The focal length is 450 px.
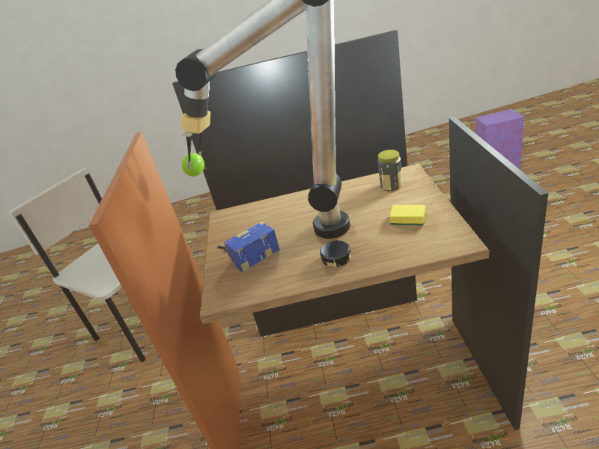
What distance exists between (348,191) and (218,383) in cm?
86.3

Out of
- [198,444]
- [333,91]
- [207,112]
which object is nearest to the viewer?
[333,91]

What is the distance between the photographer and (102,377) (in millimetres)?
2249

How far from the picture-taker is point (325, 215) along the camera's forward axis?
4.424 ft

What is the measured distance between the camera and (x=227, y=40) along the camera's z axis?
1129mm

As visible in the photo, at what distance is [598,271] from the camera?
2.192 m

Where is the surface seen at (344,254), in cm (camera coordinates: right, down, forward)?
(12.1, 8.3, 123.8)

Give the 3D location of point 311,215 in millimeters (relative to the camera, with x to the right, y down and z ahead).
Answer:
(41, -28, 1496)

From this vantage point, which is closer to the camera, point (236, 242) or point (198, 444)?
point (236, 242)

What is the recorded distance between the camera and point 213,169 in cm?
176.1

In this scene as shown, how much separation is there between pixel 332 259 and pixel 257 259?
9.25 inches

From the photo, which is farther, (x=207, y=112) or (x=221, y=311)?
(x=207, y=112)

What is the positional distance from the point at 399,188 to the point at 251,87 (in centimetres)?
62.7

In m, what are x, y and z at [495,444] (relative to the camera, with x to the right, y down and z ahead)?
(0.696, 0.784, 1.616)

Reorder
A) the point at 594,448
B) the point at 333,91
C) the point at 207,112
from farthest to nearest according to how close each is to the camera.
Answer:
the point at 594,448 > the point at 207,112 > the point at 333,91

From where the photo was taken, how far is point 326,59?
109.0 centimetres

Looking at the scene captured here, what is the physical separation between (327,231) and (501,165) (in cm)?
52.2

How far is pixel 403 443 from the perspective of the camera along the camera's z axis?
5.525 feet

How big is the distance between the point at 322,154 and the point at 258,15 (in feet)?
1.242

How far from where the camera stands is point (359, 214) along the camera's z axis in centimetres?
144.9

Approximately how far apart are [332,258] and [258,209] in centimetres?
45.2

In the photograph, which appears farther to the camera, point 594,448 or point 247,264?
point 594,448

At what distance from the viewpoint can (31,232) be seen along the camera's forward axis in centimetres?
209.5
